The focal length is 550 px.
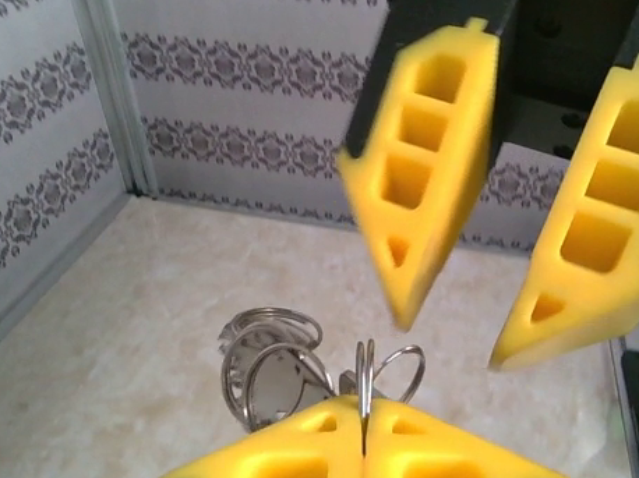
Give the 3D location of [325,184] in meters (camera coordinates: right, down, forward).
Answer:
(0.011, -0.085, 0.858)

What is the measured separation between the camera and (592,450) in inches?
20.86

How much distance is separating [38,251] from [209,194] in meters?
0.275

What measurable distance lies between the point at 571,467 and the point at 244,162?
0.615 metres

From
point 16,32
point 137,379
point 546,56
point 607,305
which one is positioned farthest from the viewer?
point 16,32

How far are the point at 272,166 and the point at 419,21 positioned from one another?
756mm

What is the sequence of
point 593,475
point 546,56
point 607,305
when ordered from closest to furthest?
1. point 607,305
2. point 546,56
3. point 593,475

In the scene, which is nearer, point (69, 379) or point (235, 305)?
point (69, 379)

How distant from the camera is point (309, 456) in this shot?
0.073 meters

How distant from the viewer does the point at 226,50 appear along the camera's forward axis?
2.506ft

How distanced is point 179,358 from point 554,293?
1.939ft

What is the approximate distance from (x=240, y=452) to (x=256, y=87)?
75.8 centimetres

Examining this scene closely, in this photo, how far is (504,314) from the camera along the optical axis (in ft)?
2.213

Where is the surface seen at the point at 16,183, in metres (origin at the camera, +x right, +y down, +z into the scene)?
(-0.381, -0.071, 0.715)

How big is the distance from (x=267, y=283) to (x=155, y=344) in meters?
0.157

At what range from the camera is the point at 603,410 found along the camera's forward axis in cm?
56.3

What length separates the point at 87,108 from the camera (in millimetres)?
814

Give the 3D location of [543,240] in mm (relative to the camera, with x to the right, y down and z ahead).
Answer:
(43, 0, 102)

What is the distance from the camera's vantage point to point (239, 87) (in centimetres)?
79.4

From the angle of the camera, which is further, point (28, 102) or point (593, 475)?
point (28, 102)

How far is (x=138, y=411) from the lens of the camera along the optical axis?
0.590 m

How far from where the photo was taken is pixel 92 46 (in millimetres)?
789
